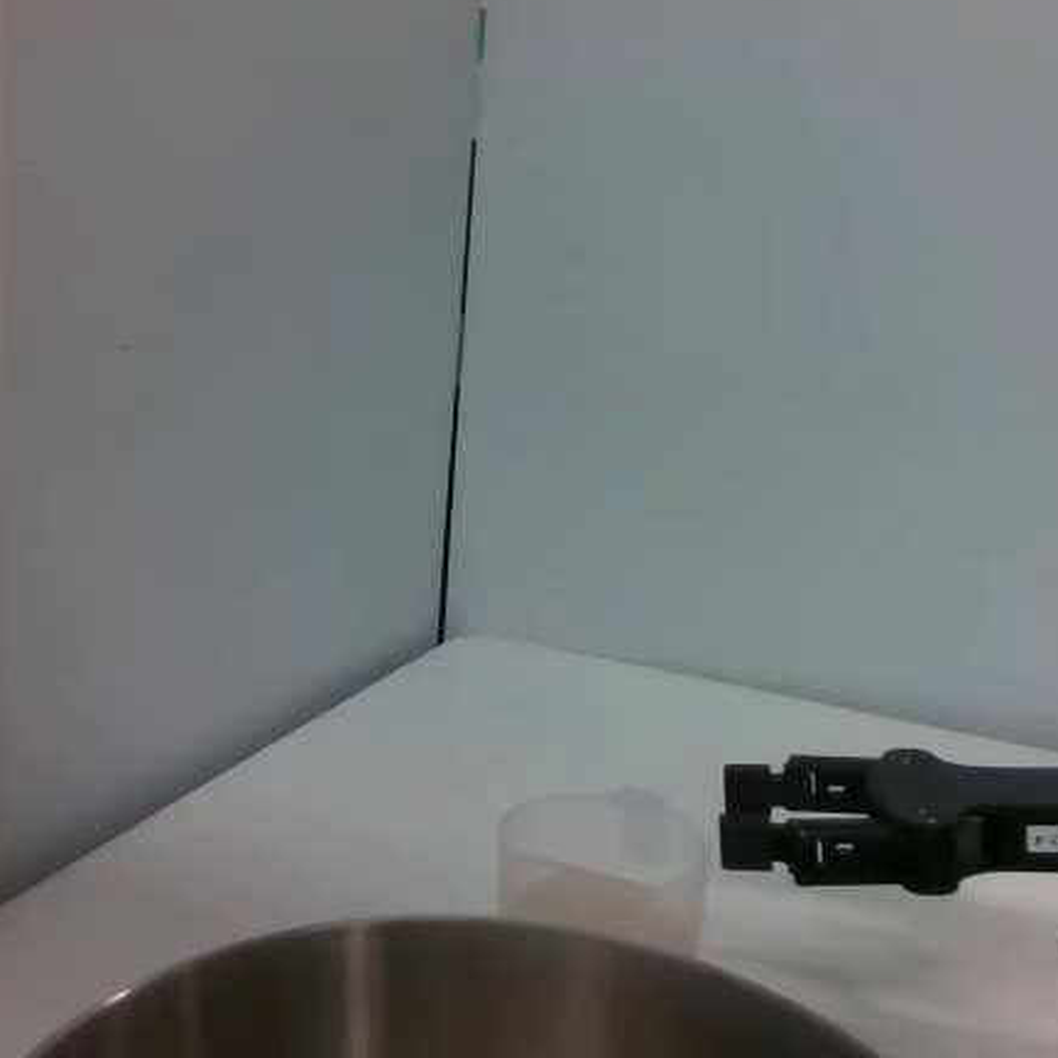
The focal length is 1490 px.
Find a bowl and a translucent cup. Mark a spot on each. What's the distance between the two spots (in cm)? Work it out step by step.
Bowl: pixel (393, 985), depth ≈ 40.9 cm
Translucent cup: pixel (598, 843), depth ≈ 52.1 cm
Offset in the image plane ≈ 6.7 cm
Depth offset = 52.1 − 40.9 = 11.2 cm
Total distance = √(offset in the image plane² + depth offset²) = √(6.7² + 11.2²) = 13.1 cm
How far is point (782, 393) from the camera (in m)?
0.85
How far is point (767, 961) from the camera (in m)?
0.58
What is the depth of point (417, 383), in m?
0.87
